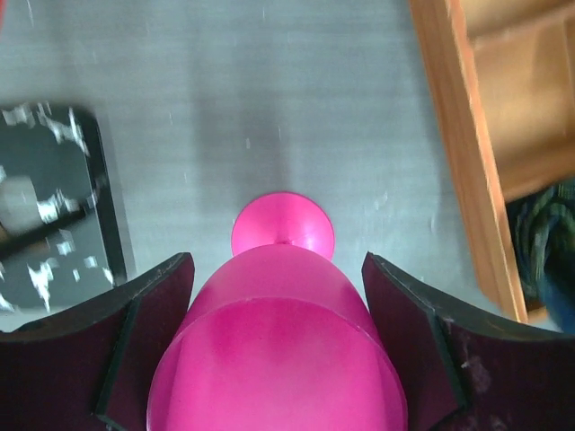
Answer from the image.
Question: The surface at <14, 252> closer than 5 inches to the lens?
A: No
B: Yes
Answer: A

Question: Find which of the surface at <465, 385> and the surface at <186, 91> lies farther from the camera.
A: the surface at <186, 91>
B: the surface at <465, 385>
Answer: A

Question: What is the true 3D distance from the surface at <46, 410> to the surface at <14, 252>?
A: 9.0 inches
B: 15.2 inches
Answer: A

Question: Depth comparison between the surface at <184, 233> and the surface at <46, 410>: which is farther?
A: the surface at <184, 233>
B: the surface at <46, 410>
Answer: A

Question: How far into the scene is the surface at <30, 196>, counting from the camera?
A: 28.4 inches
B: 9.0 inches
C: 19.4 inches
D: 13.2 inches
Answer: B

